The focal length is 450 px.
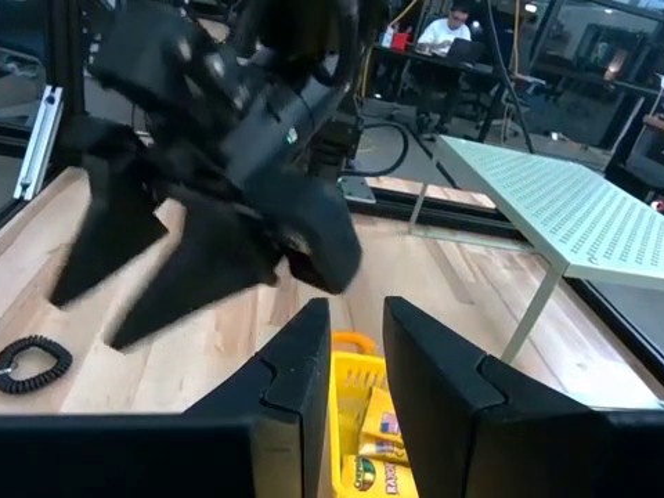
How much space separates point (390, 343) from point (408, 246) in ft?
1.818

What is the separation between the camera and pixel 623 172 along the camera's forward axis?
351.8cm

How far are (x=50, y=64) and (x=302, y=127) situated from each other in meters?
0.481

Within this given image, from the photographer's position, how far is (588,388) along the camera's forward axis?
467 mm

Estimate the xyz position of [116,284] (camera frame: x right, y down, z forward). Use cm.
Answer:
(-20.9, 3.4, 43.1)

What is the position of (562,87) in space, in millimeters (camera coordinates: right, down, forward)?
(1988, -1393, 3907)

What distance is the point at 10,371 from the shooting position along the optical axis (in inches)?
12.46

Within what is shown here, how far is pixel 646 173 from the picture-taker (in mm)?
3396

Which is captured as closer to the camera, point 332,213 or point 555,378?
point 332,213

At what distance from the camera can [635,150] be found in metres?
3.543

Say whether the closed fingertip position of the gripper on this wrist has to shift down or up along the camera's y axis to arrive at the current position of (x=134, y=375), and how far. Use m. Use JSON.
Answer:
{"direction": "down", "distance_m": 0.080}

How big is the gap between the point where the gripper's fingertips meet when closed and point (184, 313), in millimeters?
122

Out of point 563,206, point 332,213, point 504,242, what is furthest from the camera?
point 504,242

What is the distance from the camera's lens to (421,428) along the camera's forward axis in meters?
0.083

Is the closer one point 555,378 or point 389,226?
point 555,378

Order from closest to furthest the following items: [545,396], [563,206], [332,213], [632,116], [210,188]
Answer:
[545,396]
[332,213]
[210,188]
[563,206]
[632,116]

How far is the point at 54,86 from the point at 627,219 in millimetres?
692

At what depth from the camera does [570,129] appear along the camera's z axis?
4017 millimetres

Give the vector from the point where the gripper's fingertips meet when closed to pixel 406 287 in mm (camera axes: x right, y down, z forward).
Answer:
(82, 28, 445)

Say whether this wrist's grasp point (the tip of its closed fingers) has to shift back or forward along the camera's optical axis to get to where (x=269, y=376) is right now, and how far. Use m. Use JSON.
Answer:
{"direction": "back", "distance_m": 0.041}

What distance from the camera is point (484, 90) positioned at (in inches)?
145.92

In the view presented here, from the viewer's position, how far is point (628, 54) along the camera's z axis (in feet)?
12.146

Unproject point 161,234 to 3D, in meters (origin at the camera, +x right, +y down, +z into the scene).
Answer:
(-0.102, -0.009, 0.267)

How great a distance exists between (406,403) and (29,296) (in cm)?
41.0

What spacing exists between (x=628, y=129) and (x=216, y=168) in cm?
414.9

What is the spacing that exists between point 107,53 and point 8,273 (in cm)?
32.3

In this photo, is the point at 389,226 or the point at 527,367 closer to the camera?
the point at 527,367
